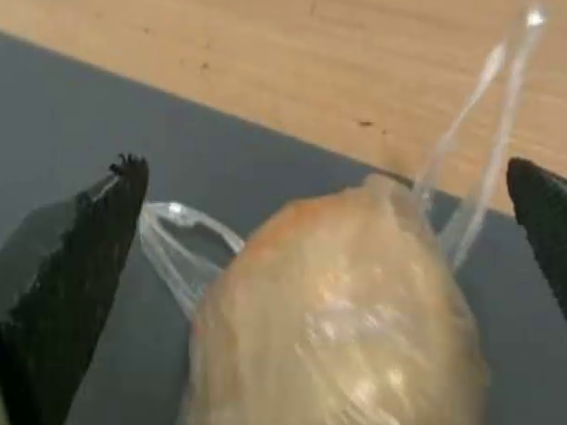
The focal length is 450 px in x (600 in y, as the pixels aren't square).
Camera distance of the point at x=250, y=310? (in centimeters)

Somewhere near 11.0 cm.

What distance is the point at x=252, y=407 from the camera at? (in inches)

Somewhere near 4.1 in.

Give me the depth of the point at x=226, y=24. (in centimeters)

It's 29.1 cm away.

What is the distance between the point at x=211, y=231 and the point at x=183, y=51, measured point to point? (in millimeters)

Best guess: 117 mm.

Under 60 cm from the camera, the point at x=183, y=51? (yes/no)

Yes

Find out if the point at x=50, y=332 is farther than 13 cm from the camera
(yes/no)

No

